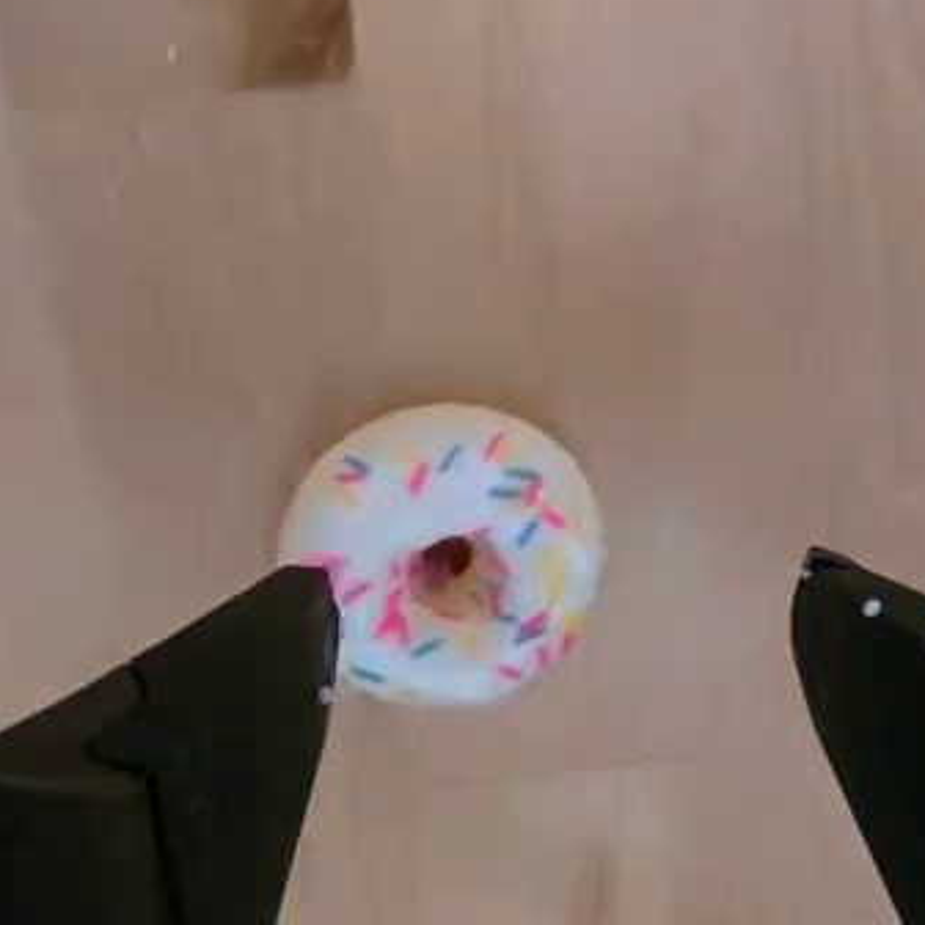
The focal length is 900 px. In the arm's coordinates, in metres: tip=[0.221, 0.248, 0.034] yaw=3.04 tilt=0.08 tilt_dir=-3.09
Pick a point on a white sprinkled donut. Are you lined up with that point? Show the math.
White sprinkled donut: at (441, 554)
Spot straight below the gripper: (549, 530)
Gap right in the image ≈ -0.014 m
Gap up in the image ≈ -0.006 m
Image right, in the arm's axes = (cos(yaw), sin(yaw)) = (cos(3.04), sin(3.04)) = (-0.995, 0.101)
Image up, in the arm's axes = (-sin(yaw), cos(yaw)) = (-0.101, -0.995)
Move = gap right × image right + gap up × image up = -0.014 × (-0.995, 0.101) + (-0.006) × (-0.101, -0.995) = (0.015, 0.005) m
Goal = tip + move = (0.221, 0.248) + (0.015, 0.005) = (0.236, 0.253) m
Distance to move = √(0.015² + 0.005²) = 0.016 m
Lined up (within 0.02 m)? 0.016 < 0.02, so yes
